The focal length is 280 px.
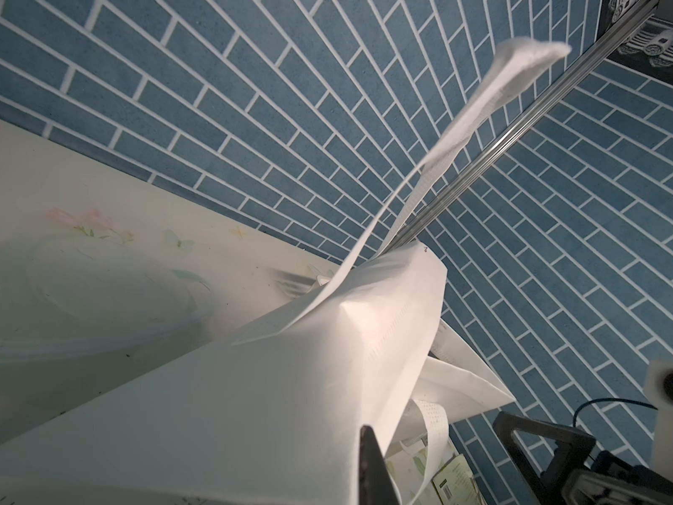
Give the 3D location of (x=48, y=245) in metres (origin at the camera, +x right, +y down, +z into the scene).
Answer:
(-0.293, -0.007, 0.308)

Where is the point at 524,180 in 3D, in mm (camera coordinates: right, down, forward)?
(523, -184, 762)

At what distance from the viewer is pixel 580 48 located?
732 millimetres

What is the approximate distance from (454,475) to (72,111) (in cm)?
87.9

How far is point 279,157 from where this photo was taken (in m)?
0.579

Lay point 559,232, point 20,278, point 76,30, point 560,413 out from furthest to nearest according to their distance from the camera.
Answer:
point 559,232 > point 560,413 > point 76,30 > point 20,278

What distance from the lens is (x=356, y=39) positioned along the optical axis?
48.7cm

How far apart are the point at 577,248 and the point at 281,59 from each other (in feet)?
2.439

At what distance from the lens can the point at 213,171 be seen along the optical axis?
0.543 metres

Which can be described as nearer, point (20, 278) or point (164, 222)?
point (20, 278)

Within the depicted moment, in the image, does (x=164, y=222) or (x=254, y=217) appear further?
(x=254, y=217)

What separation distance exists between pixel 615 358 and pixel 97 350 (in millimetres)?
878

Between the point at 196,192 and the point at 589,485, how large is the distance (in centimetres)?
63.1

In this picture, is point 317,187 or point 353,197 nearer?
point 317,187

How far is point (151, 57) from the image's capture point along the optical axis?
40.1 cm

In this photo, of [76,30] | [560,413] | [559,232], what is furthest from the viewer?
[559,232]

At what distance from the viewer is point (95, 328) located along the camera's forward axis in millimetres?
284

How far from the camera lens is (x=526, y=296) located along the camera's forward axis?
0.689 meters

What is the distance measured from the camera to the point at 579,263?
2.090 feet

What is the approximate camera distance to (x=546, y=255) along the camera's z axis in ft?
2.245

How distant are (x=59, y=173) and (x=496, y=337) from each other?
0.885m

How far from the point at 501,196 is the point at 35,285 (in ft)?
3.045

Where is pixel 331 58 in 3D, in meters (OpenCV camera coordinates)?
(-0.007, -0.301, 0.492)
